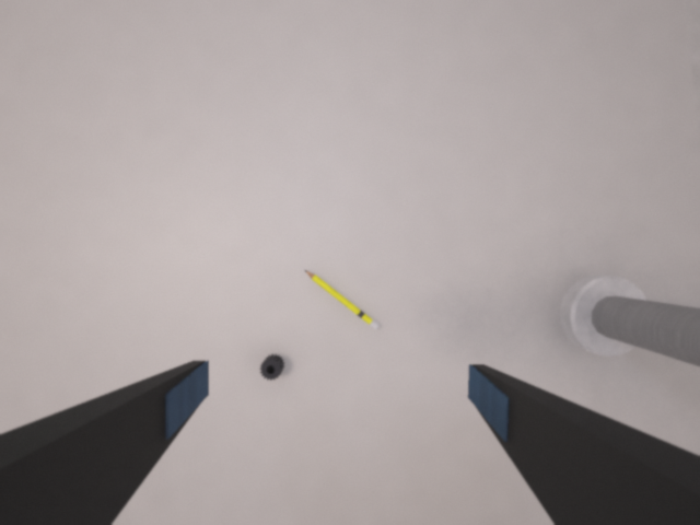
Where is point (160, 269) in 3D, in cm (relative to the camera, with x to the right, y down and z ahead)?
(-21.1, 0.8, 35.7)

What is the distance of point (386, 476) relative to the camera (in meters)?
0.37

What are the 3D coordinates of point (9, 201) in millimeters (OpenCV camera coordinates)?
(-373, -66, 351)

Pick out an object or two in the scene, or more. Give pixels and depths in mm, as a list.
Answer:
- pencil (343,300): 357 mm
- gear (270,370): 354 mm

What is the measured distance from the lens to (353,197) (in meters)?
0.36

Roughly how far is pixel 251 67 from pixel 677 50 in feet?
1.61

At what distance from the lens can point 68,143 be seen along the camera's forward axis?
35.2 centimetres

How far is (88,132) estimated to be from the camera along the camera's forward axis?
352mm

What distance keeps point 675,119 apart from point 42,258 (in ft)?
2.41

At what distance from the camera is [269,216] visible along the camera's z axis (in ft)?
1.18

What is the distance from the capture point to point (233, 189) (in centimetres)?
35.8

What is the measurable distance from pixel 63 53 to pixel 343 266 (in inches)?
15.13

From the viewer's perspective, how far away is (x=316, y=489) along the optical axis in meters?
0.37

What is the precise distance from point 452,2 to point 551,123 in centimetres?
17.7

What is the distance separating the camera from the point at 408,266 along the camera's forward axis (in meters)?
0.37
